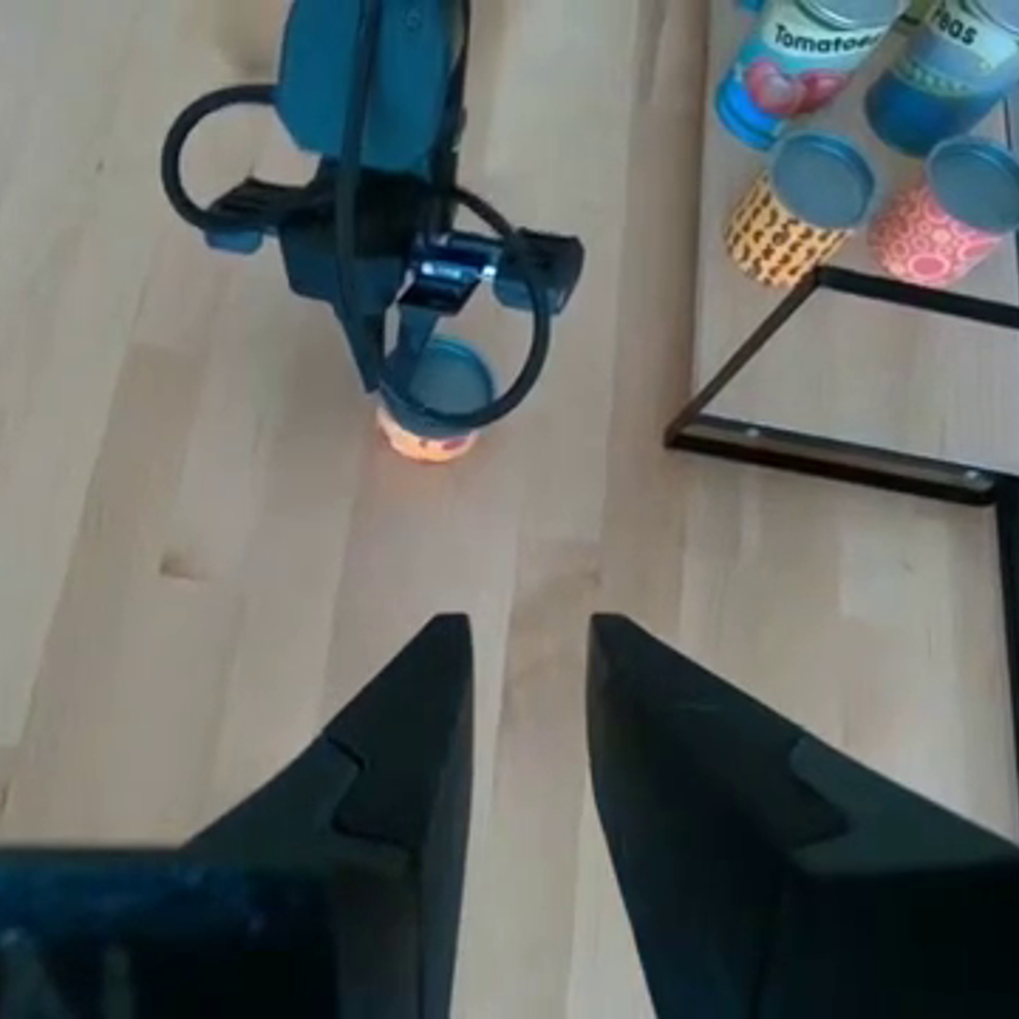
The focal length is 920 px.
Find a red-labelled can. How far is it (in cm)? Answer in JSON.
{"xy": [949, 216], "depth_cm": 49.3}
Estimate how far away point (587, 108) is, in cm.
61.7
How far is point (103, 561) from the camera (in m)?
0.48
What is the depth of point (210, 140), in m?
0.57
